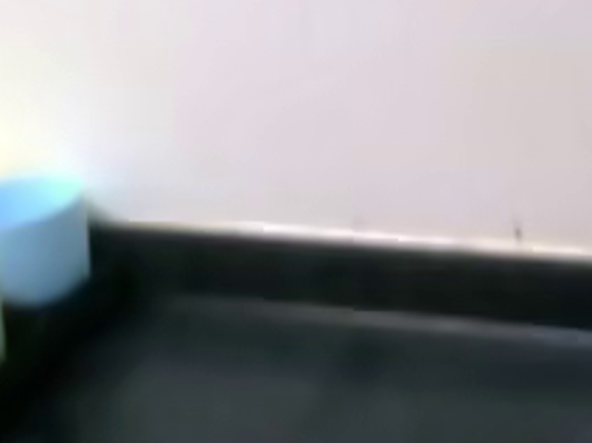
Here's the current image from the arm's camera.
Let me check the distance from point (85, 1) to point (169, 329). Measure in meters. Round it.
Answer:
Close to 0.21 m.
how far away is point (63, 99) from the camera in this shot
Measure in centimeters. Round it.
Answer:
61 cm, roughly.
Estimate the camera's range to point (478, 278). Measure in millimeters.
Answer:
Approximately 539 mm.
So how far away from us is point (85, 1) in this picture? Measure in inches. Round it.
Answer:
Close to 23 in.
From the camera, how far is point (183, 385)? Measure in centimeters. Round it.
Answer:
I'd estimate 54 cm.
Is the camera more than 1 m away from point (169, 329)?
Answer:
no
